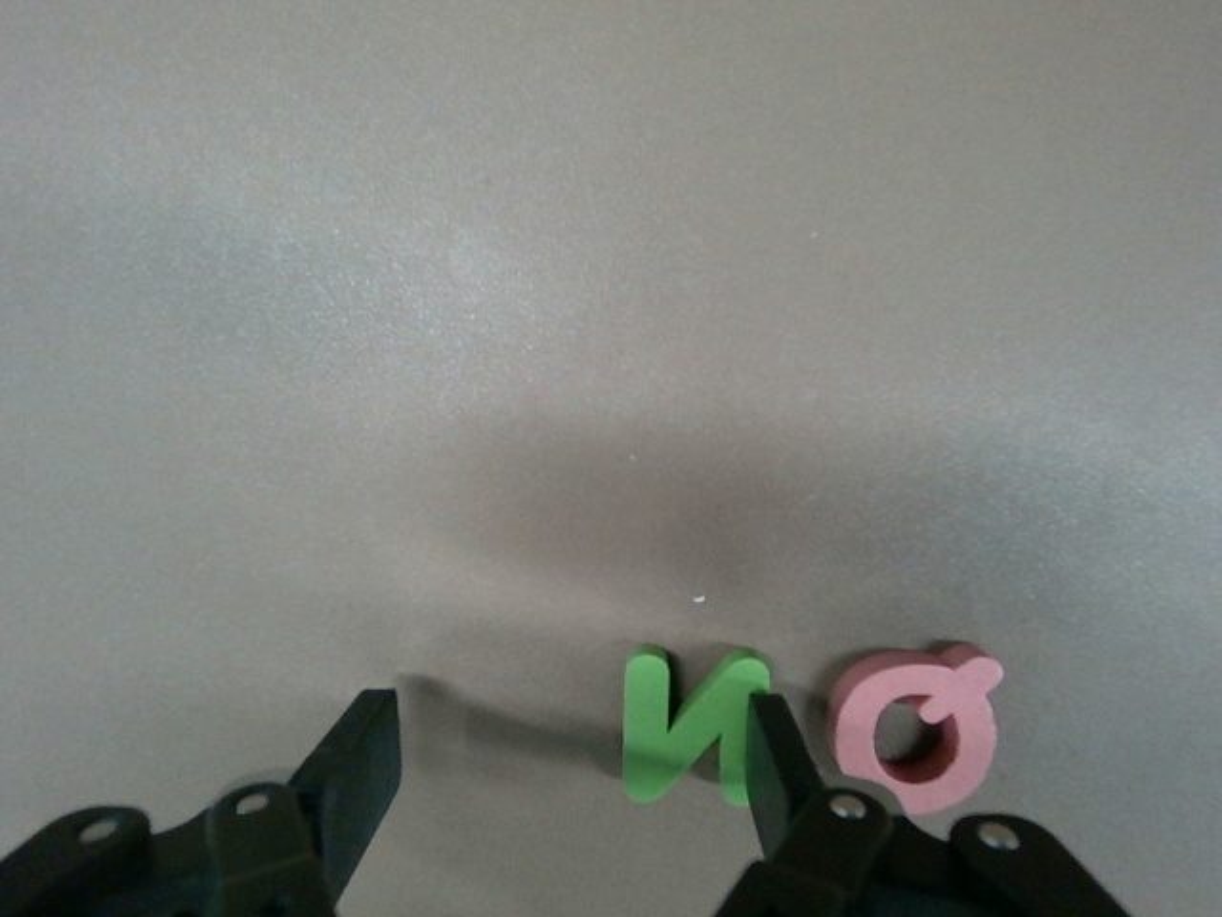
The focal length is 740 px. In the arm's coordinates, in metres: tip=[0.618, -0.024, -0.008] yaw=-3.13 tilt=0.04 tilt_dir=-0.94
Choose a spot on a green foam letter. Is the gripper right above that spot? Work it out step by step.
Green foam letter: pixel (688, 723)
Going straight down, the gripper lands at: (570, 746)
Offset right in the picture: about 0.026 m
Offset up in the picture: about 0.009 m
Picture right, in the arm's axes = (cos(yaw), sin(yaw)) = (cos(-3.13), sin(-3.13)) = (-1.000, -0.012)
Picture up, in the arm's axes = (-sin(yaw), cos(yaw)) = (0.012, -1.000)
Move = offset right * picture right + offset up * picture up = 0.026 * (-1.000, -0.012) + 0.009 * (0.012, -1.000) = (-0.026, -0.009) m
Target = tip + move = (0.618, -0.024) + (-0.026, -0.009) = (0.592, -0.033) m
Distance to move = sqrt((-0.026)^2 + (-0.009)^2) = 0.028 m
Lined up (within 0.02 m)? 0.028 >= 0.02, so no
